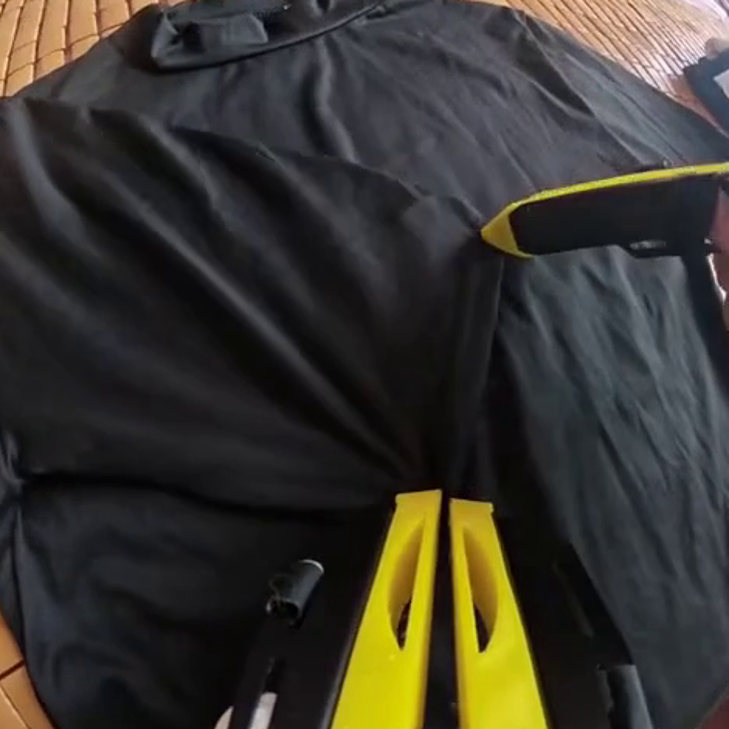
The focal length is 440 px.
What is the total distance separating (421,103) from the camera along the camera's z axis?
29.6cm

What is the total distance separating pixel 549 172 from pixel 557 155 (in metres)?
0.026

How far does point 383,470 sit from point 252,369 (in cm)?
7.4

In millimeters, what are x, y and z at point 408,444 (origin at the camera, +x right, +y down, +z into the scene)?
(20, 36, 195)

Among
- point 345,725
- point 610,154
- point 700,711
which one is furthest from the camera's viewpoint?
point 610,154

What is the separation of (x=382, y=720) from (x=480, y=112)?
36.3 cm

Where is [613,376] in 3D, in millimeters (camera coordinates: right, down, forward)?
(144, 0, 230)

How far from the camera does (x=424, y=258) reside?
0.787 feet

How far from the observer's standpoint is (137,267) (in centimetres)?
22.0

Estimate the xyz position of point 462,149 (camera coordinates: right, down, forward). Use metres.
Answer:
(0.060, -0.151, 0.285)

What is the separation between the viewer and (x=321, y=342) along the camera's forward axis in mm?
207

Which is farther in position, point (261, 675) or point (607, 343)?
point (607, 343)

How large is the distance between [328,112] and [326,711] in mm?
319

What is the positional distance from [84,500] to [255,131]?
0.752 ft

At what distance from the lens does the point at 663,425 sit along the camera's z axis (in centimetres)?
22.9

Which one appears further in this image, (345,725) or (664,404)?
(664,404)

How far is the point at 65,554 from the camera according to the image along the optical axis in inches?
5.71

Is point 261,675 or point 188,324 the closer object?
point 261,675

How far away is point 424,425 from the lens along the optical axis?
0.202 meters

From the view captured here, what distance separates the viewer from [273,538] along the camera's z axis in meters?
0.170

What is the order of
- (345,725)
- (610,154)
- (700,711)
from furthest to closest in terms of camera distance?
(610,154) → (700,711) → (345,725)

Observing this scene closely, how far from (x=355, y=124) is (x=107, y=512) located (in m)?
0.263

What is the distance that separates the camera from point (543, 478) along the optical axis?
19.7cm
